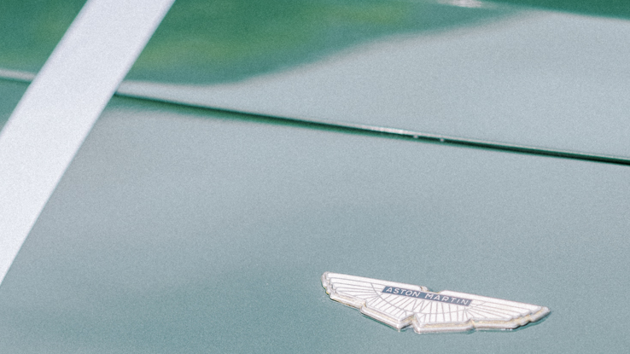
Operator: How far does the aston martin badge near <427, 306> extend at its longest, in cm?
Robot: Maybe 9.9 cm.
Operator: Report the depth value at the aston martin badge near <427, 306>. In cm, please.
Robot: I'd say 127.8 cm.
